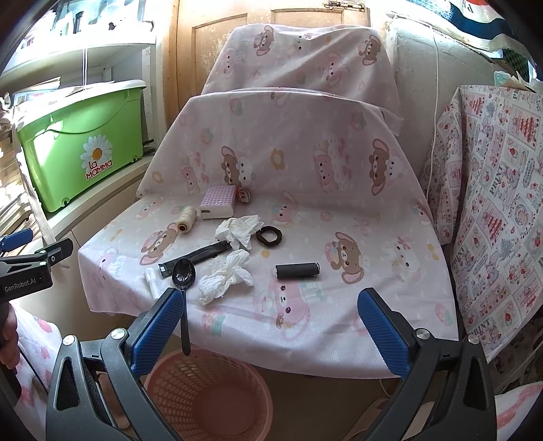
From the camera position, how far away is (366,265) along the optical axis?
248mm

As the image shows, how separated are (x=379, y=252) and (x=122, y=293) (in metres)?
0.361

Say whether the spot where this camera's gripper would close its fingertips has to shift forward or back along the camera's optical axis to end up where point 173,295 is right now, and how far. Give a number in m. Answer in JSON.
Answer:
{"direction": "back", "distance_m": 0.032}

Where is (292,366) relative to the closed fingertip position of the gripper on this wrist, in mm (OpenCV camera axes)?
(18, 90, 32)

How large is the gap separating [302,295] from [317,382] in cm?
43.7

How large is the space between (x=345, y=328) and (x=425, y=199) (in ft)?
0.958

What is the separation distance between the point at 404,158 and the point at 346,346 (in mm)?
297

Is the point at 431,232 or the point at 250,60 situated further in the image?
the point at 250,60

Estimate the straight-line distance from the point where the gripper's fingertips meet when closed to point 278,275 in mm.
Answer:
102

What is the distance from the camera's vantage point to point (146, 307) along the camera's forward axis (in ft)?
0.663

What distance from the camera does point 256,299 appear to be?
20.9 centimetres

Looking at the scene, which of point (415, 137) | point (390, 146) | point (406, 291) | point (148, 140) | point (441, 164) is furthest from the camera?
point (148, 140)

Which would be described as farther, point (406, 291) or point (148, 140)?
point (148, 140)

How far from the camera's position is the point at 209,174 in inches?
15.22

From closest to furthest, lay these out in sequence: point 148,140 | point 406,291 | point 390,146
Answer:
point 406,291 < point 390,146 < point 148,140

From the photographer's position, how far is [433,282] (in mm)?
215

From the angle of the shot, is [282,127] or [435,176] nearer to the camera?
[282,127]

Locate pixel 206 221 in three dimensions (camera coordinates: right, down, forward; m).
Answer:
(-0.106, -0.012, 0.327)

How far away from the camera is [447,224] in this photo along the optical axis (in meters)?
0.310

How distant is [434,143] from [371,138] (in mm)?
243

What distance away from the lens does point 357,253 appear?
0.268 m

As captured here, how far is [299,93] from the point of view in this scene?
265mm

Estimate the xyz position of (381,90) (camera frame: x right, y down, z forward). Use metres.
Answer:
(0.235, -0.296, 0.325)

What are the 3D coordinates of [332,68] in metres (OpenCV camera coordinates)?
(0.135, -0.360, 0.348)

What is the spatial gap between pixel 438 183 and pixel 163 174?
62.1 cm

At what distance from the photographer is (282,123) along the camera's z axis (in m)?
0.296

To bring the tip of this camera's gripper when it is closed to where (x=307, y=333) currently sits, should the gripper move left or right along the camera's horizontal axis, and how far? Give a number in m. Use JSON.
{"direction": "right", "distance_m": 0.033}
